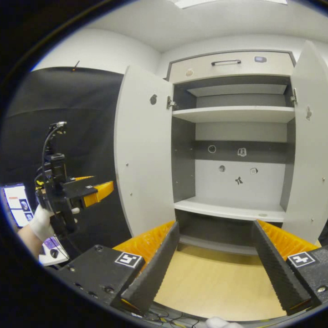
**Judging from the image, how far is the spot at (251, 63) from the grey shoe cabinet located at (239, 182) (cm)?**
About 71.2 centimeters.

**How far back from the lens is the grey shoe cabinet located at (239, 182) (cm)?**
About 75.3 centimeters.

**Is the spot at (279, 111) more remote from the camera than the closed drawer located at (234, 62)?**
No.

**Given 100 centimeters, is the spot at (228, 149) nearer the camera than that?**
Yes.

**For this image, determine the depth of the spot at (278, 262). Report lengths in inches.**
About 2.0 inches.

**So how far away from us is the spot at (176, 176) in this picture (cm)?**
About 69.4 centimeters.

